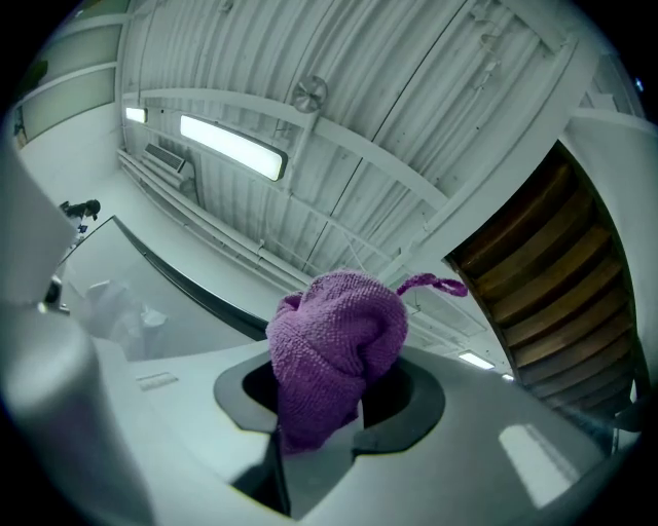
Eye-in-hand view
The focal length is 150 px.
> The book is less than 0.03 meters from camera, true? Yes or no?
I can't tell, because I don't see any book.
> How far is the cloth from where the picture was taken? (Unit: meters) Tell me briefly.
Estimated at 0.051 meters.
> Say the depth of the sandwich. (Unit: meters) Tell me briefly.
The camera can't see the sandwich from here.
